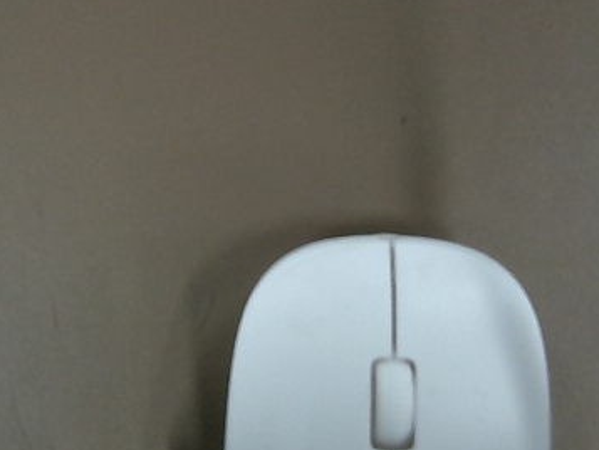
- Need depth of the spot at pixel (579, 439) from the camera.
(A) 0.322 m
(B) 0.156 m
- (B)
- Give the depth of the spot at pixel (460, 79) relative to the camera.
(A) 0.144 m
(B) 0.233 m
- (A)
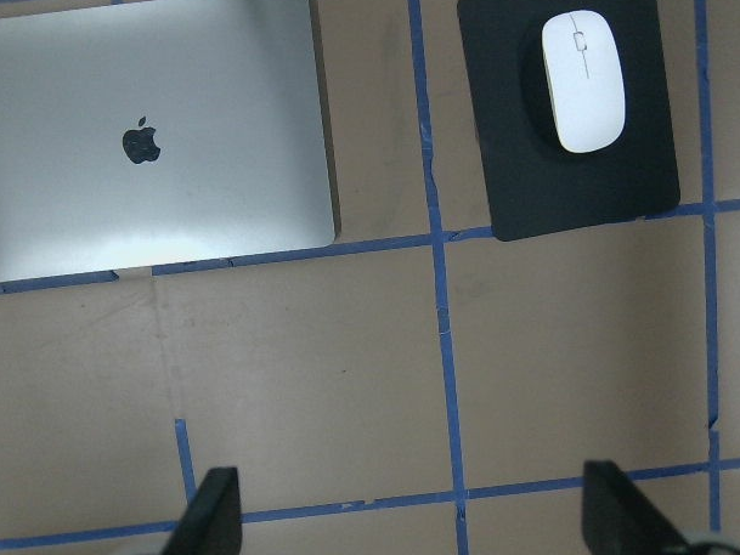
- Need depth of the spot at pixel (628, 463) from the camera.
(A) 0.272 m
(B) 0.524 m
- (B)
- Give the depth of the spot at pixel (129, 270) relative to the camera.
(A) 0.490 m
(B) 0.198 m
(C) 0.126 m
(D) 0.312 m
- (A)
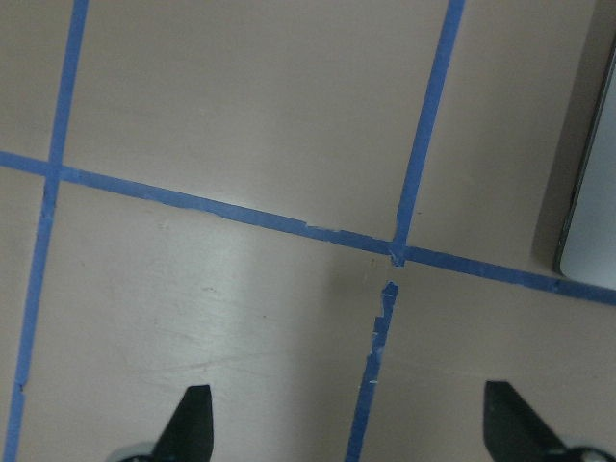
- Need depth of the spot at pixel (401, 403) from the camera.
(A) 0.179 m
(B) 0.617 m
(C) 0.096 m
(D) 0.332 m
- (D)
- Give the depth of the spot at pixel (104, 421) relative to the camera.
(A) 0.239 m
(B) 0.163 m
(C) 0.351 m
- (C)
